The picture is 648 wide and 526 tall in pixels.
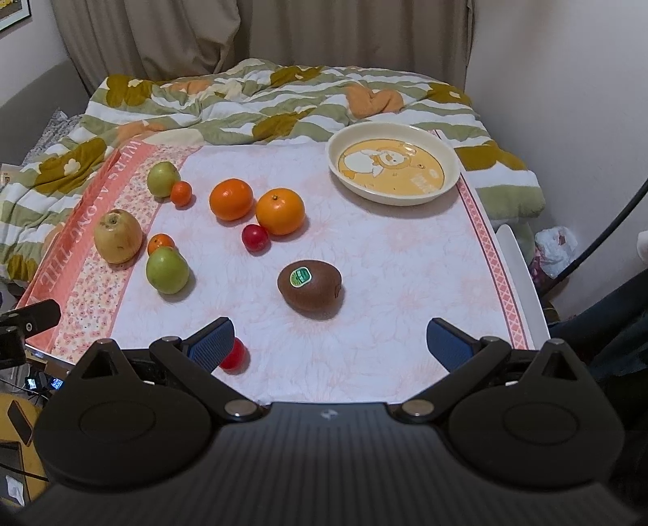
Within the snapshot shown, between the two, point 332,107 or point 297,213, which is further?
point 332,107

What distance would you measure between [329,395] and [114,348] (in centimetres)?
21.3

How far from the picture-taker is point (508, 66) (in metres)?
0.845

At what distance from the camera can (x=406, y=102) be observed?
967 millimetres

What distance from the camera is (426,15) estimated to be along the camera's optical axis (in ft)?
3.588

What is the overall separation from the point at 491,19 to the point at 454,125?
610 millimetres

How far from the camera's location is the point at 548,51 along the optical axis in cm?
59.1

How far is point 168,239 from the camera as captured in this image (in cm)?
33.6

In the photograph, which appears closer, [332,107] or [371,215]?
[371,215]

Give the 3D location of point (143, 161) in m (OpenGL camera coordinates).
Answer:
(-0.365, 0.174, -0.503)

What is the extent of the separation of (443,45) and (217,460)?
1700 millimetres

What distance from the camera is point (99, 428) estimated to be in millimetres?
39

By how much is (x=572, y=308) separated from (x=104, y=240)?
106.9cm

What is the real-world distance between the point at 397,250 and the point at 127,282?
0.343m

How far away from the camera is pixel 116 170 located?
1.560 feet

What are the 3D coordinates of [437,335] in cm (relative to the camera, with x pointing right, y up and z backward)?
(4.8, -3.8, -12.1)

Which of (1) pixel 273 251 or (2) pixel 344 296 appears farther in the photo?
(1) pixel 273 251

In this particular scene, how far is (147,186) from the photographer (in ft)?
1.457

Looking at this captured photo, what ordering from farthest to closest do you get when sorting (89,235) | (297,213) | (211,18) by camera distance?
1. (211,18)
2. (89,235)
3. (297,213)

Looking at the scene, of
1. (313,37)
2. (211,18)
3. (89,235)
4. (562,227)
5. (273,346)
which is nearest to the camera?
(273,346)

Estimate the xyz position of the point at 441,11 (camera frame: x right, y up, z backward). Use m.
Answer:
(0.553, 1.154, -1.054)

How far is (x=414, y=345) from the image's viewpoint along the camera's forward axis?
27.7cm

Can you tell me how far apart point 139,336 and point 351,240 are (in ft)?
0.901
